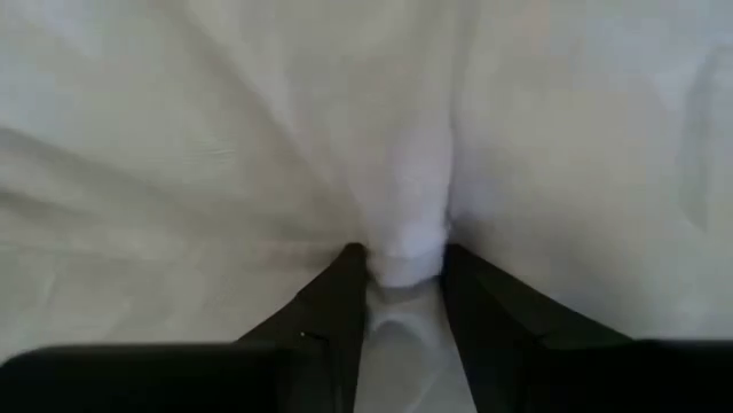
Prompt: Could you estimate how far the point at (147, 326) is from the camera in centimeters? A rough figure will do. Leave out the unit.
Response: 10

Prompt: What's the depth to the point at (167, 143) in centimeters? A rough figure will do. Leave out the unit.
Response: 10

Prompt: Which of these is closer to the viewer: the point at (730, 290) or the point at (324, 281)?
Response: point at (324, 281)

